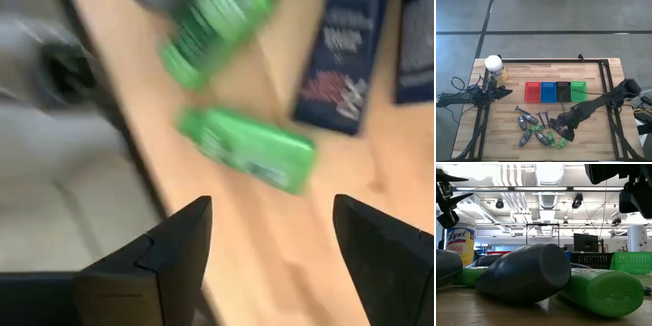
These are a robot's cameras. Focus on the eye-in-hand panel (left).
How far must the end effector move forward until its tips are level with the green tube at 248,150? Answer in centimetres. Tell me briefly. The gripper's remaining advance to be level with the green tube at 248,150 is 8.2 cm.
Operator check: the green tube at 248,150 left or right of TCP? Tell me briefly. Compared with the jaws, the green tube at 248,150 is off to the left.
